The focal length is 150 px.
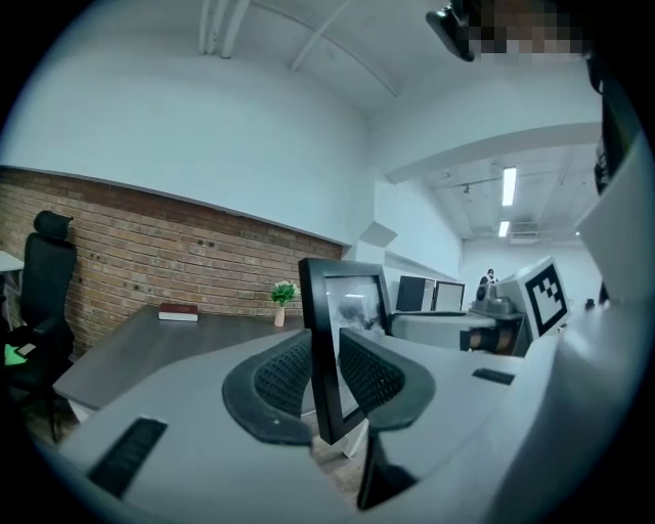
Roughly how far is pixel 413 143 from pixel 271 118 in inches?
48.04

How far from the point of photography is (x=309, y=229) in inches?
44.85

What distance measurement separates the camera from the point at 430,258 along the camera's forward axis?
8.222ft

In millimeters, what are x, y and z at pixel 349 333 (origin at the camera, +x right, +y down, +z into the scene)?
(16, 51, 99)

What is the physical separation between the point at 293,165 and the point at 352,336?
4.067ft

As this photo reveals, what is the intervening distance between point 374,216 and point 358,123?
1.293 m

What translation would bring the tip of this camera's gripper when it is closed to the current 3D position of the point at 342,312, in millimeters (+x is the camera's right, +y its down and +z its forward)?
(5, -9, 11)

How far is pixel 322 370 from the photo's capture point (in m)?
0.100

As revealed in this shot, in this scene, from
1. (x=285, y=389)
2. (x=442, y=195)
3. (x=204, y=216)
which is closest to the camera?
(x=285, y=389)

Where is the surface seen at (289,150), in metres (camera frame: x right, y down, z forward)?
(-0.284, -0.815, 1.021)

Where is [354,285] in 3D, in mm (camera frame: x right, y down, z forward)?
(25, 24, 133)

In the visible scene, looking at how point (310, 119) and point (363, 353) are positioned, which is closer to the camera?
point (363, 353)

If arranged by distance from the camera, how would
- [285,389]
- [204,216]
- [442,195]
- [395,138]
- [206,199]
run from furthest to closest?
1. [442,195]
2. [395,138]
3. [204,216]
4. [206,199]
5. [285,389]

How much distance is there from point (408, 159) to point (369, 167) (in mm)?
416

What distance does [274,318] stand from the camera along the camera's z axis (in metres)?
1.064

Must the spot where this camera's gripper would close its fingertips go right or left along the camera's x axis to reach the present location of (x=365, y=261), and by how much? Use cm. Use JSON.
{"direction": "right", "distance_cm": 35.8}

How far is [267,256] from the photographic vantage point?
1097mm

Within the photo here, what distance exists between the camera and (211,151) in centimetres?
71.9

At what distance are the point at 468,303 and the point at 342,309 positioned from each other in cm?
612.7

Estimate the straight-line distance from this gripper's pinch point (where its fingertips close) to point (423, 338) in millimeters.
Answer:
83

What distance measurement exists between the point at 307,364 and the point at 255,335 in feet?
2.730

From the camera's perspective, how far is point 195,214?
31.68 inches

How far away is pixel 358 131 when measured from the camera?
1473 mm

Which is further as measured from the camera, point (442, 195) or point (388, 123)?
point (442, 195)

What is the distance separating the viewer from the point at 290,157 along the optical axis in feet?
3.376

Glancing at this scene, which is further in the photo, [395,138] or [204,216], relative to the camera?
[395,138]

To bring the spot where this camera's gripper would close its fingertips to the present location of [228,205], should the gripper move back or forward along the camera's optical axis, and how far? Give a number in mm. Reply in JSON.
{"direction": "forward", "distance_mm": 706}
